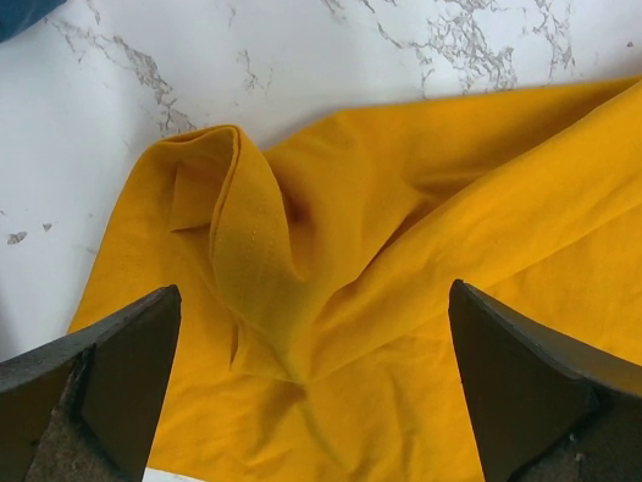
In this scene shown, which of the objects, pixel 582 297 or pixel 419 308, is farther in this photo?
pixel 582 297

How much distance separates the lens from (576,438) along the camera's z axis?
0.077 m

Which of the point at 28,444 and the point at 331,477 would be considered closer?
the point at 28,444

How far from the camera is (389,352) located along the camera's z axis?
268mm

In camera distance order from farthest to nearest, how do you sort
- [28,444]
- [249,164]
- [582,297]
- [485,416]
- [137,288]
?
1. [582,297]
2. [137,288]
3. [249,164]
4. [485,416]
5. [28,444]

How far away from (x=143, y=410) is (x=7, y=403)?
5.4 centimetres

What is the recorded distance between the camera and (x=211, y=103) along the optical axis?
23.4 cm

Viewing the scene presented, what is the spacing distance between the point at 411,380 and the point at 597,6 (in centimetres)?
23.1

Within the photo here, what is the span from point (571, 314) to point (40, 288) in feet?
0.934

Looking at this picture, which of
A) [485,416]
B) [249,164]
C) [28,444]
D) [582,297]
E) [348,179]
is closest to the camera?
[28,444]

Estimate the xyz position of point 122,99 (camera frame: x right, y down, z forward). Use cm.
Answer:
(-9.5, -6.8, 22.7)

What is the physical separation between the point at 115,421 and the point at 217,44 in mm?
185

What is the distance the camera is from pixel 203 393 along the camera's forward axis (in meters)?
0.253

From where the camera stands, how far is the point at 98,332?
0.341 feet

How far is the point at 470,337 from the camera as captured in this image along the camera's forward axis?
0.130 m

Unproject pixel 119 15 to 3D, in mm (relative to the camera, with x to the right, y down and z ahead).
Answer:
(-94, -106, 220)

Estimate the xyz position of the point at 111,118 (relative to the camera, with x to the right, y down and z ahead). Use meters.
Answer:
(-0.100, -0.059, 0.227)

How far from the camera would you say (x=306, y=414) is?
257mm

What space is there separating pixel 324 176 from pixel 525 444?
137 millimetres

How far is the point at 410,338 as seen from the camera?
0.269 meters

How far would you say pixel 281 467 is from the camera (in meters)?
0.266

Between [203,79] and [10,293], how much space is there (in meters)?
0.141

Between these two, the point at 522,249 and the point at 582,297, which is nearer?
the point at 522,249
